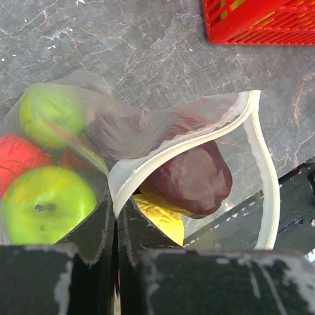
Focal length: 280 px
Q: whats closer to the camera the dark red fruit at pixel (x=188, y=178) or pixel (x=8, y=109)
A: dark red fruit at pixel (x=188, y=178)
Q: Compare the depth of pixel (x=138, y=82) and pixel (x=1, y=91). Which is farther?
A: pixel (x=138, y=82)
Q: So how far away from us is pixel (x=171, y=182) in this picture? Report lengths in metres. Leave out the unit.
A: 0.204
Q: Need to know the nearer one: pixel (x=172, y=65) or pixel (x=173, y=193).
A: pixel (x=173, y=193)
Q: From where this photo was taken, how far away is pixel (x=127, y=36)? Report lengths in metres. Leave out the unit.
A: 0.365
